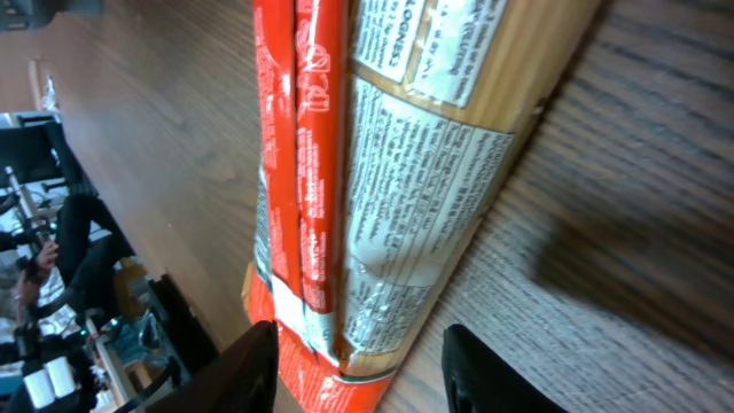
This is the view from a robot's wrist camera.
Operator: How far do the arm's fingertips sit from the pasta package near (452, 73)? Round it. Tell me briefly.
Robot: The distance from the fingertips to the pasta package near (452, 73) is 7 cm.
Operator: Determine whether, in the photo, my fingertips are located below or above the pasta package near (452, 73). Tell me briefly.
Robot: The fingertips appear below the pasta package near (452, 73) in the photo.
